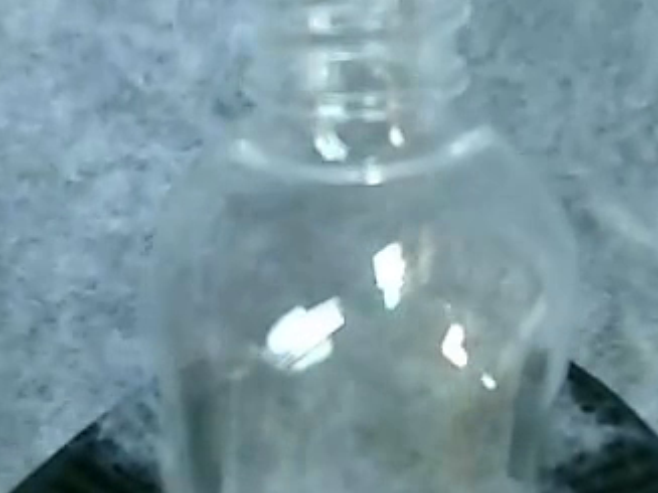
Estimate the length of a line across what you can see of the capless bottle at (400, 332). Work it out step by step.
Real span ≈ 5.4 cm
Endpoints: (155, 332), (568, 332)
Span in the image = 568 − 155 = 413 px
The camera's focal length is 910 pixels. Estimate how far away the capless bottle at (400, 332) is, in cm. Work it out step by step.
Depth = focal length × real span / span in the image = 910 × 5.4 / 413 = 11.9 cm
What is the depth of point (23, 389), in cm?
12.7
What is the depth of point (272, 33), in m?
0.094
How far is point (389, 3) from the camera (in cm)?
9.1
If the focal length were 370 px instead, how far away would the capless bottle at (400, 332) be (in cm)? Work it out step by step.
Depth = focal length × real span / span in the image = 370 × 5.4 / 413 = 4.8 cm
